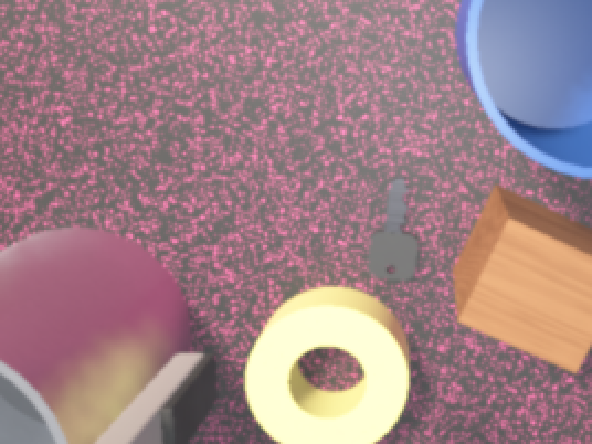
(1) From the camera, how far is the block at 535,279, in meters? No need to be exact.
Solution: 0.22 meters.
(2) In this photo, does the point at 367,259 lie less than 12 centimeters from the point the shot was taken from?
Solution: No.
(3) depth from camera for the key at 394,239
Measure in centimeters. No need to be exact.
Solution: 27 centimeters.
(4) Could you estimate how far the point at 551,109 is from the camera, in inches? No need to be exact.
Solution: 10 inches.
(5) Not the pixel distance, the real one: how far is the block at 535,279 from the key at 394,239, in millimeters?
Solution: 70 millimeters.
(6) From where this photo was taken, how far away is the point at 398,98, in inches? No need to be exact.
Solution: 10 inches.
